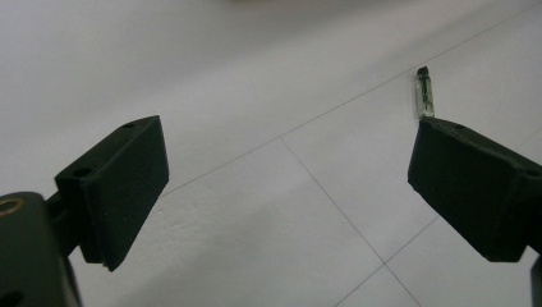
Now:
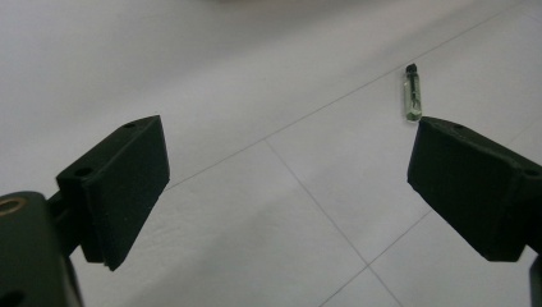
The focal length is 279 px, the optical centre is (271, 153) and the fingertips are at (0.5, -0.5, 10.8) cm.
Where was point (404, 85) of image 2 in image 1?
[416, 88]
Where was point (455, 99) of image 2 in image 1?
[466, 102]
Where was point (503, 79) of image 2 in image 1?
[512, 84]
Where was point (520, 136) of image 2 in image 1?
[531, 139]
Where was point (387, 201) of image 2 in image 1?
[402, 200]
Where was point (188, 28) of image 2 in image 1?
[199, 27]
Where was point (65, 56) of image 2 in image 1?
[72, 54]
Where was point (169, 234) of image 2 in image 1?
[187, 229]
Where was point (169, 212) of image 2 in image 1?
[186, 208]
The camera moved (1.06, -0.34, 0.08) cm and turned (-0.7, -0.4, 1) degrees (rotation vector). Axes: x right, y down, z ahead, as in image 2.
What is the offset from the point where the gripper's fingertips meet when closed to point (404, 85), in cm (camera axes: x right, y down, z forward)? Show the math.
Match in image 1: (416, 88)
Lens distortion: small
With the camera's turn undone = (416, 88) rotated by (0.7, 0.4, -1) degrees = (418, 82)
Shift in x = 418 - 404 = 14 px
Pixels from centre = 418 - 271 = 147 px
Depth = (focal length · move right - pixels from centre · move ahead) / shift = (279 · 1.06 - 147 · 0.08) / 14 = (295.74 - 11.76) / 14 = 283.98 / 14 = 20.3 cm
Right of the camera = (x - centre x) · depth / focal length = (404 - 271) · 20.3 / 279 = 9.7 cm
Down from the camera = (y - centre y) · depth / focal length = (85 - 153) · 20.3 / 279 = -4.9 cm
From the fingertips = (right, down, depth) - fingertips = (9.7, -4.9, 20.3) - (0.5, -0.5, 10.8) = (9.2, -4.4, 9.5) cm
Between the fingers? no
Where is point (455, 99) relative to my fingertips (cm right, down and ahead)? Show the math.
Match in image 1: (466, 102)
Lens distortion: small
With the camera's turn undone = (466, 102) rotated by (0.7, 0.4, -1) degrees = (468, 95)
Shift in x = 468 - 455 = 13 px
Pixels from centre = 468 - 271 = 197 px
Depth = (focal length · move right - pixels from centre · move ahead) / shift = (279 · 1.06 - 197 · 0.08) / 13 = (295.74 - 15.76) / 13 = 279.98 / 13 = 21.5 cm
Right of the camera ≈ 14.4 cm
Down from the camera ≈ -4.3 cm
From the fingertips = (right, down, depth) - fingertips = (14.4, -4.3, 21.5) - (0.5, -0.5, 10.8) = (13.9, -3.8, 10.7) cm
Between the fingers? no
